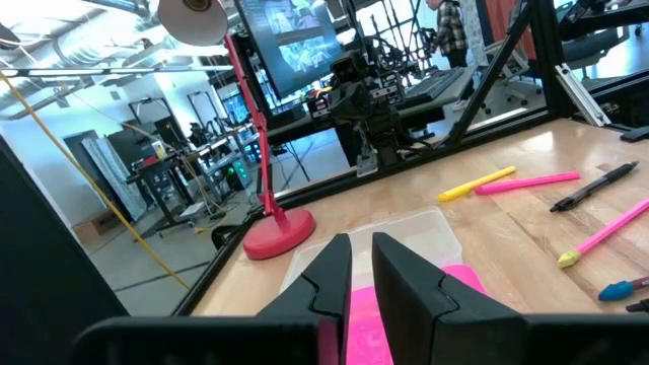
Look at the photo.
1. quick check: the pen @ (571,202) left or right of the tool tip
Right
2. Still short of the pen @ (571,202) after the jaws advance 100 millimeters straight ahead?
Yes
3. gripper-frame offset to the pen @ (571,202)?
Right: 291 millimeters, down: 101 millimeters and forward: 276 millimeters
